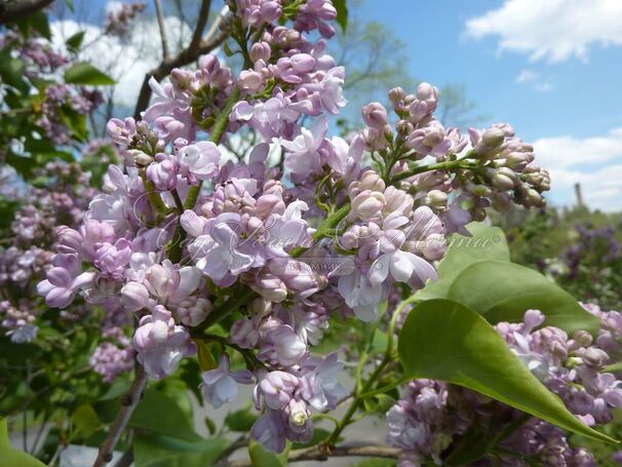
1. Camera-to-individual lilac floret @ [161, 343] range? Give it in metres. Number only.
0.222
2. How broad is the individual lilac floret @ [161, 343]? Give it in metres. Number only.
0.019
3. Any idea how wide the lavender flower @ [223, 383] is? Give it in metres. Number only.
0.014
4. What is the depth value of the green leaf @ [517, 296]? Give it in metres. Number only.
0.306
